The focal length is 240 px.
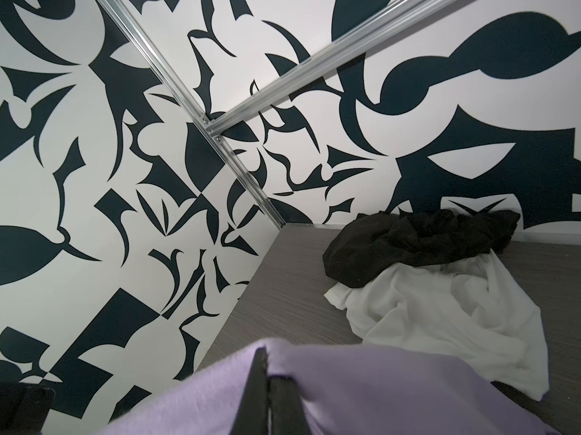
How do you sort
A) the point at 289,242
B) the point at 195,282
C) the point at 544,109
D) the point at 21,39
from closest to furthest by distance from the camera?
the point at 544,109 → the point at 21,39 → the point at 195,282 → the point at 289,242

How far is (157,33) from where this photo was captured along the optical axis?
58.3 centimetres

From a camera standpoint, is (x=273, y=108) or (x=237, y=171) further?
(x=237, y=171)

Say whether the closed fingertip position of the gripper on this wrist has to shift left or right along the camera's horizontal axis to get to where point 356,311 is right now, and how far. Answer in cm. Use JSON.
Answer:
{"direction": "right", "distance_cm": 12.5}

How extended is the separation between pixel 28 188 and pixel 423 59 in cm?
77.5

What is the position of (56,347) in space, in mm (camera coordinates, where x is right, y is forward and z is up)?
(-534, 510, -278)

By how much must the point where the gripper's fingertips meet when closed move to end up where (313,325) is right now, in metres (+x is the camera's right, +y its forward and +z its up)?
(0.059, 0.474, -0.183)

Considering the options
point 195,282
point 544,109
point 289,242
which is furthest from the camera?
point 289,242

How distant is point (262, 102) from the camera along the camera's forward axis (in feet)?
1.779

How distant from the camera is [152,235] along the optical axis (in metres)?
0.650

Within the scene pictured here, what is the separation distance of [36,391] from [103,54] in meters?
0.692

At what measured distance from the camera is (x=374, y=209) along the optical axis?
660 mm

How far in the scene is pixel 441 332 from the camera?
1.244 feet

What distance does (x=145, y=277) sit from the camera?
63.9 centimetres

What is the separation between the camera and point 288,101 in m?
0.549

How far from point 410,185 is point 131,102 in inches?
28.04

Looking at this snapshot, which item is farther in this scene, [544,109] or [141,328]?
[141,328]

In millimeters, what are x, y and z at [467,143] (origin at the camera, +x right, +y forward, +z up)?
(294, 437, 117)

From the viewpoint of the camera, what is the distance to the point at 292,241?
2.685 ft

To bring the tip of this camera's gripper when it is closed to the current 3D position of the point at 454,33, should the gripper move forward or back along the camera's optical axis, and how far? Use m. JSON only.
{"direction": "forward", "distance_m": 0.252}

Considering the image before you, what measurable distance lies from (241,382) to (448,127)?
1.605ft

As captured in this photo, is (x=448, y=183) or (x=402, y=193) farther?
(x=402, y=193)

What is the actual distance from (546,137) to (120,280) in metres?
0.873

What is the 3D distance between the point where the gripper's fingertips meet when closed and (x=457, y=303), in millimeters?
410

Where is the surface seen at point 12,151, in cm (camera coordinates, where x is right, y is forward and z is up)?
(-57.4, 45.9, 12.9)

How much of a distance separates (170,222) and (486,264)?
28.49 inches

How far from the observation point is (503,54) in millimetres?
339
